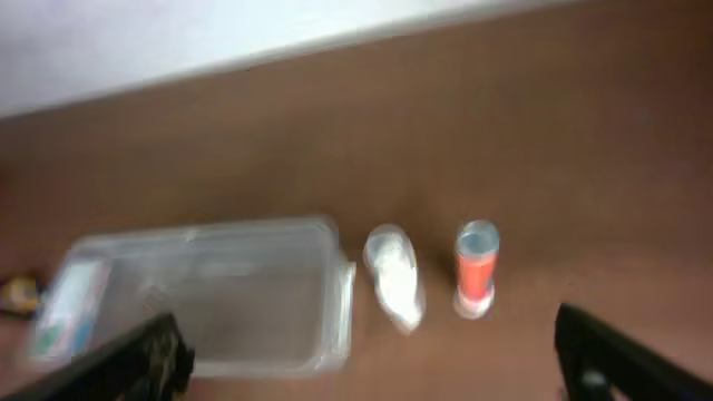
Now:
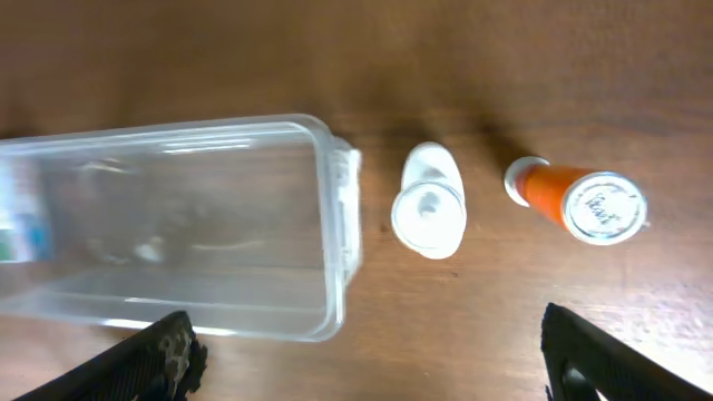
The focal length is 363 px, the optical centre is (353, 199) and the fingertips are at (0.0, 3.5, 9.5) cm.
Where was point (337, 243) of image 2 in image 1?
[334, 308]
